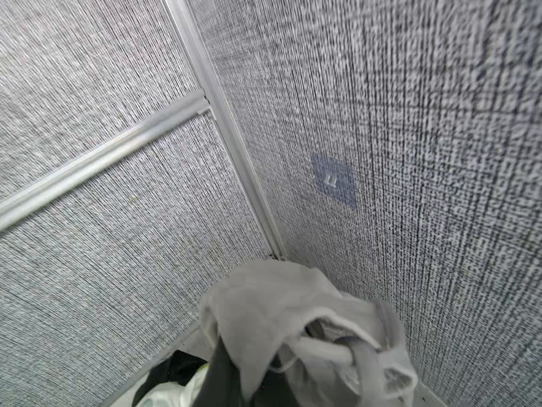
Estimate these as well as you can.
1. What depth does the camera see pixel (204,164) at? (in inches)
19.4 inches
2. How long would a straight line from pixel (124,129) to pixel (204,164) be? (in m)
0.166 metres
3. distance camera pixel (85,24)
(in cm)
30.1 centimetres
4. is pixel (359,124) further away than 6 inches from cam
yes
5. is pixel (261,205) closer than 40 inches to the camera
yes
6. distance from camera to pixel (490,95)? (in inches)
5.8 inches
